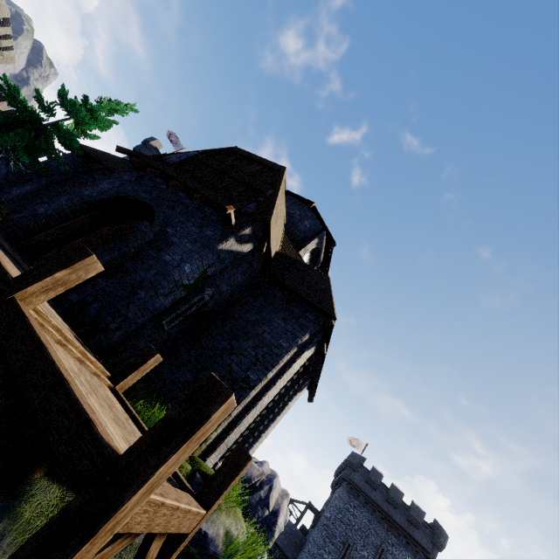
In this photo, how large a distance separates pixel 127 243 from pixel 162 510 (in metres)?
11.5

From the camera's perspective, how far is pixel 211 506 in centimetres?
448

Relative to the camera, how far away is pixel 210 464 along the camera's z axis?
319 inches

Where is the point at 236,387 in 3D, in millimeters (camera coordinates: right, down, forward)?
(-1305, 3256, 8438)

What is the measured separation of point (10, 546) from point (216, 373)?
5414 millimetres

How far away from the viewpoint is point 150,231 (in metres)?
8.27

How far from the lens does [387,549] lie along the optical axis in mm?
29328

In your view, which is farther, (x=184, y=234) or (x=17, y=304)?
(x=184, y=234)

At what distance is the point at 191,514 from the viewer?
150 inches

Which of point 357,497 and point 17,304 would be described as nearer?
point 17,304

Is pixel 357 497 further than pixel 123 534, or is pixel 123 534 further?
pixel 357 497

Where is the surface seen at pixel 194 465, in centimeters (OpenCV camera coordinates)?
(-191, 418, 627)

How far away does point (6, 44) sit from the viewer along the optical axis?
3362 centimetres

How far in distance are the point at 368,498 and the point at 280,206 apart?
3614 centimetres

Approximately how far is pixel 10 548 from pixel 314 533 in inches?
1448

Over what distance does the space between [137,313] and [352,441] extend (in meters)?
44.3

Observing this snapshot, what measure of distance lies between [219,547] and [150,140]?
136 feet

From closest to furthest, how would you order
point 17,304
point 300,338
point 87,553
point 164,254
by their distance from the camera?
point 87,553, point 17,304, point 164,254, point 300,338

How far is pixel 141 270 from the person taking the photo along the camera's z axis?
7.48m

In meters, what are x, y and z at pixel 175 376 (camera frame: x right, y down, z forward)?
(-3.23, 2.99, 8.66)

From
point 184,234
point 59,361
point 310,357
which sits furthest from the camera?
point 310,357

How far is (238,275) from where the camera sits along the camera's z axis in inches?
397

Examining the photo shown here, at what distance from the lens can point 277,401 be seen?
11.7 meters
